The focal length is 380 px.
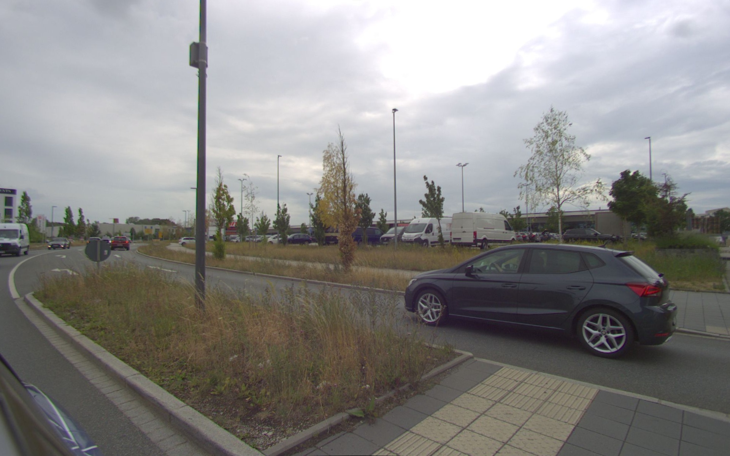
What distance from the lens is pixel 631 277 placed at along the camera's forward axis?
4.64 metres

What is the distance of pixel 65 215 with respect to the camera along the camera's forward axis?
66865mm

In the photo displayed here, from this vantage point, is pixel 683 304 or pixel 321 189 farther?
pixel 321 189

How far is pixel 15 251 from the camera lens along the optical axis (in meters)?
29.5

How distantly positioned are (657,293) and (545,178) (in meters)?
13.0

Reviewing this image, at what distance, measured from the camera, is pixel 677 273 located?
14.5 feet

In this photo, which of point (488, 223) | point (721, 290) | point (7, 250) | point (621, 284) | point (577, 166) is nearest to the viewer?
point (721, 290)

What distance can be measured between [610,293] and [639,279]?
35 centimetres

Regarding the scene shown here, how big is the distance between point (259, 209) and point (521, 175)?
976 inches

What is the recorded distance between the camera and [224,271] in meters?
17.7

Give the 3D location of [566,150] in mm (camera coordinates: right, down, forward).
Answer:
(8762, -3140, 16030)

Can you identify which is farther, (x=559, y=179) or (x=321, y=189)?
(x=321, y=189)

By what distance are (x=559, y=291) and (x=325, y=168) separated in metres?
19.9

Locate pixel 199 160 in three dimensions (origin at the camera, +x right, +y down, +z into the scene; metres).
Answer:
(-2.44, -0.99, 5.80)

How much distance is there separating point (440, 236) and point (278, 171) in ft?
84.3

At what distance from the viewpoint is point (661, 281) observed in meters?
4.41

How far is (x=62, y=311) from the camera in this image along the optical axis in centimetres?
698

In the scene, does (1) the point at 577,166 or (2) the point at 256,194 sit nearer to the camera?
(1) the point at 577,166

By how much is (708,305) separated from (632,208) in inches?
1111

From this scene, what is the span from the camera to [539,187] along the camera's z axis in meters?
16.2

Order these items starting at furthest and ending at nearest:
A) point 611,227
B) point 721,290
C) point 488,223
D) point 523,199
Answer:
point 611,227, point 488,223, point 523,199, point 721,290

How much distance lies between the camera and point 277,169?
1772 inches

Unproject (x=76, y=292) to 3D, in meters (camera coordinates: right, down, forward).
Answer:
(-6.48, 1.46, 8.72)
